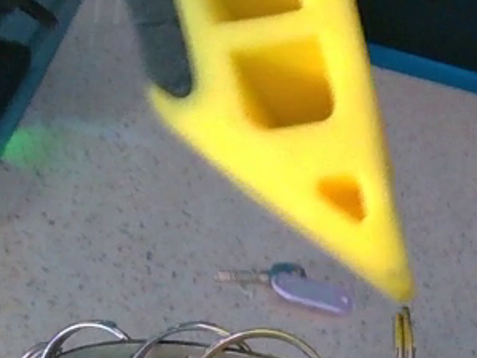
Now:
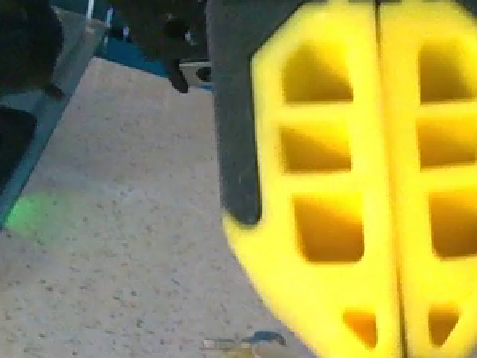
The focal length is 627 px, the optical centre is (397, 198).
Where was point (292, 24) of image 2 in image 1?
moved
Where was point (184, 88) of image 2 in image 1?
moved
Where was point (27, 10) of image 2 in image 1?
out of view
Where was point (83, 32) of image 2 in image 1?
out of view
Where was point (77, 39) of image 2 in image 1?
out of view
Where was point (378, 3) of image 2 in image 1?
out of view
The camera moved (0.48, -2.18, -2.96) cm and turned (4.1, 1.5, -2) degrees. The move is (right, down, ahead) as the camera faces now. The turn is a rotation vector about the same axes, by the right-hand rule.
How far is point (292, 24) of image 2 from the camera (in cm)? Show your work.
Same point in image 1: it moved, so can't triangulate
Depth by eye ≈ 9.5 cm
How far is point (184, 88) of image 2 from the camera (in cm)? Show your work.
Same point in image 1: it moved, so can't triangulate
Depth by eye ≈ 15.7 cm
